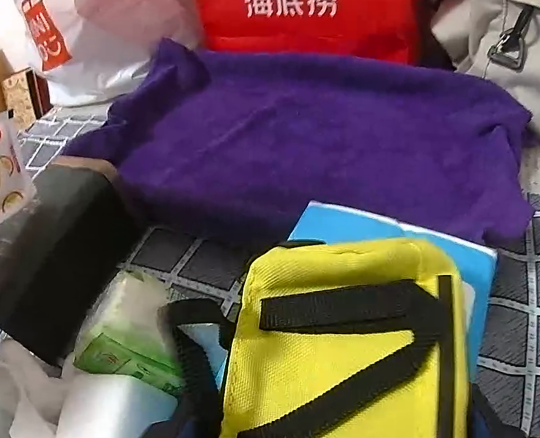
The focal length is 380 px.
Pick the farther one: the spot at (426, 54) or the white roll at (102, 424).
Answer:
the spot at (426, 54)
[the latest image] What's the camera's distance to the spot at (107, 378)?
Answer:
130 mm
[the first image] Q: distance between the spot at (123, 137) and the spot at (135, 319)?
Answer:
248 mm
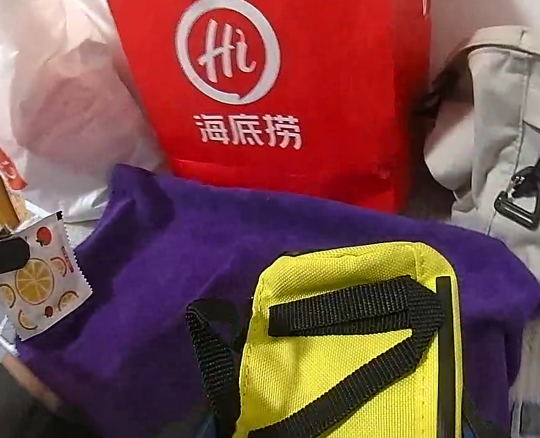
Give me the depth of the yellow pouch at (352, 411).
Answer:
91 mm
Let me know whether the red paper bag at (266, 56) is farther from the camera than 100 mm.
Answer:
yes
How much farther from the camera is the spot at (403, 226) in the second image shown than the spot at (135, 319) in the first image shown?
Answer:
126 mm
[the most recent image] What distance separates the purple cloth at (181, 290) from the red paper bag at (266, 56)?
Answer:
183 mm
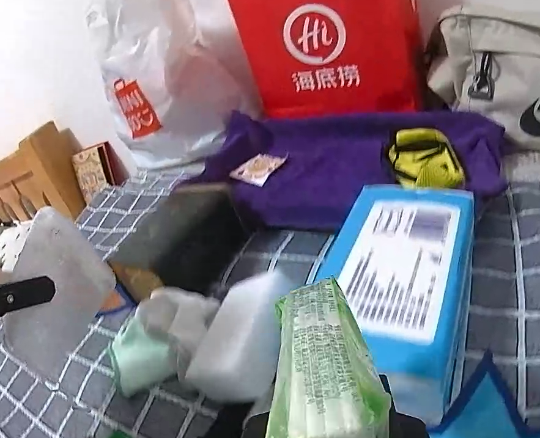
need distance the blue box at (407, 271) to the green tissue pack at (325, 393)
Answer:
141 mm
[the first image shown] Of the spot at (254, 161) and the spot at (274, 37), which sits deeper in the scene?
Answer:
the spot at (274, 37)
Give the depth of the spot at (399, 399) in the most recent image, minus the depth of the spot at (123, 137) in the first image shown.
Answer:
-153 mm
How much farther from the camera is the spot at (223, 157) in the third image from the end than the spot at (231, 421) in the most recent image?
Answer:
85 mm
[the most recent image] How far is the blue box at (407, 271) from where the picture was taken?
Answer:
206 mm
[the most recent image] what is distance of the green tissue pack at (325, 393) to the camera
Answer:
83 mm
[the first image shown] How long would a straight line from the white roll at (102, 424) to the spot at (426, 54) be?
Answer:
385 mm
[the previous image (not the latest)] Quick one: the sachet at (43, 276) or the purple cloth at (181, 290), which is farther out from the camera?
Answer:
the purple cloth
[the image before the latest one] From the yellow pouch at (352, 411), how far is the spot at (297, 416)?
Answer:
16 mm
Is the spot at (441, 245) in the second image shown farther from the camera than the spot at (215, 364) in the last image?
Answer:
yes
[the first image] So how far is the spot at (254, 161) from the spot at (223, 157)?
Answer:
27 mm
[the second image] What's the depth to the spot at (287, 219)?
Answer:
299 mm
